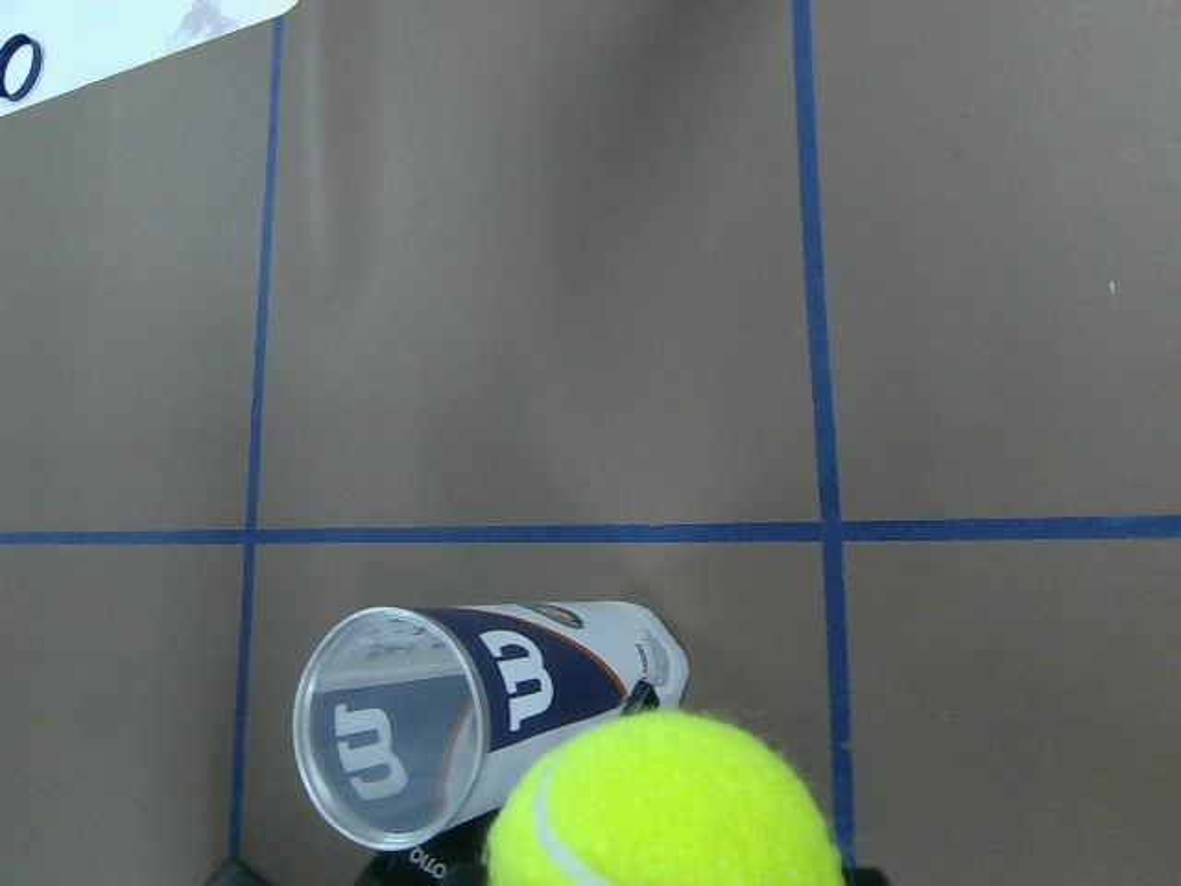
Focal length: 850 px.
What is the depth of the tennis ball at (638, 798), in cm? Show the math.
Physical span ≈ 5.3 cm
Edges: (508, 798), (811, 798)
Span in the image = 811 - 508 = 303 px
Distance from the camera = focal length * physical span / span in the image = 850 * 5.3 / 303 = 14.9 cm
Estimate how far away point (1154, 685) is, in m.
0.366
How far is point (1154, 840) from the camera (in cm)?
35.8
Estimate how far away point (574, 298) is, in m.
0.515
